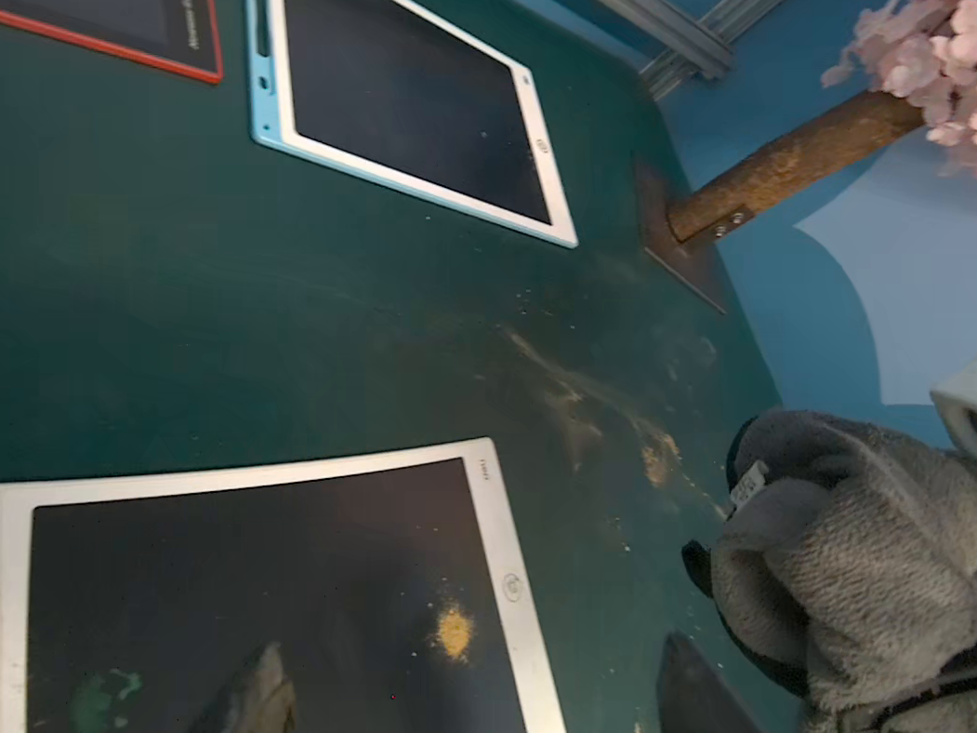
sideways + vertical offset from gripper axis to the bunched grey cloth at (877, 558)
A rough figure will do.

It's 12 centimetres right and 6 centimetres down.

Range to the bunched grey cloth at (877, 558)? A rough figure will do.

It's 19 centimetres away.

